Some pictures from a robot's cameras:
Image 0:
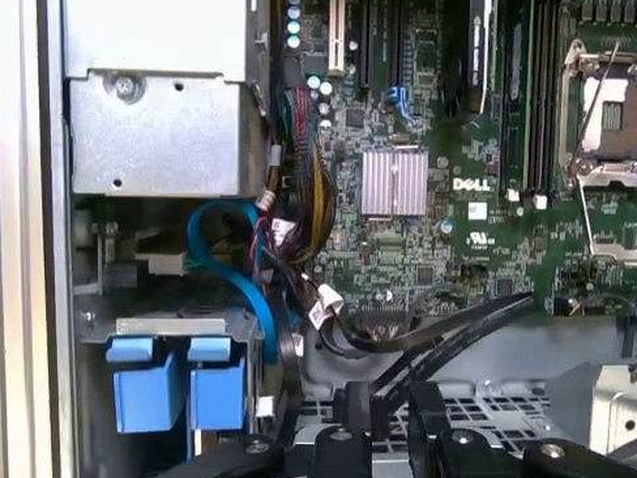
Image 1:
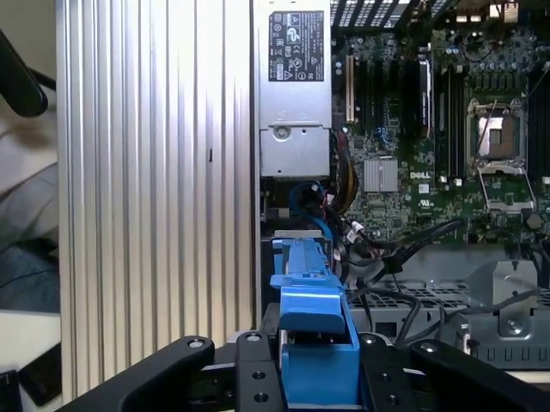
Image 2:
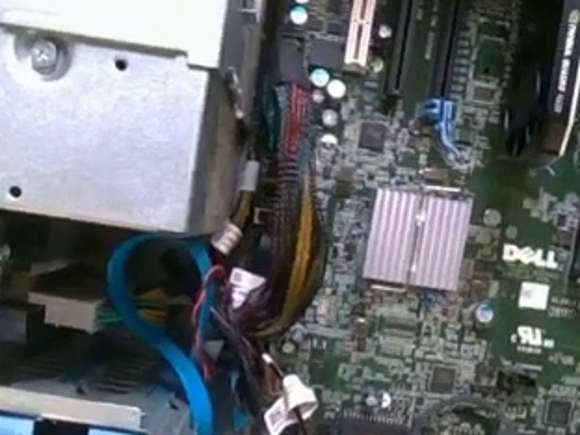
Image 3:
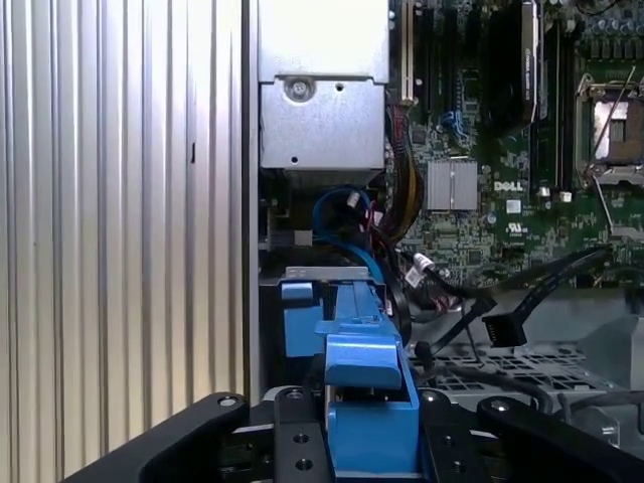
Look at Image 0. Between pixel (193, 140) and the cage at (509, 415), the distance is 27.3 cm.
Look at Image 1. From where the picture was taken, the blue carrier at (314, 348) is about 10.5 cm away.
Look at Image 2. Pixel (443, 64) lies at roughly 33.0 cm from the camera.
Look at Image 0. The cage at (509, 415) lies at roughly 33.7 cm from the camera.
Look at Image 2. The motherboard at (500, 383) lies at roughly 33.9 cm from the camera.
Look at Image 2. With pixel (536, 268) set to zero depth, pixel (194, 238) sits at -8.7 cm.
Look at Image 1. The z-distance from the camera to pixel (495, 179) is 44.8 cm.
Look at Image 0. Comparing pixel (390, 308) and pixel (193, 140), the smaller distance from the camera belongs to pixel (193, 140).
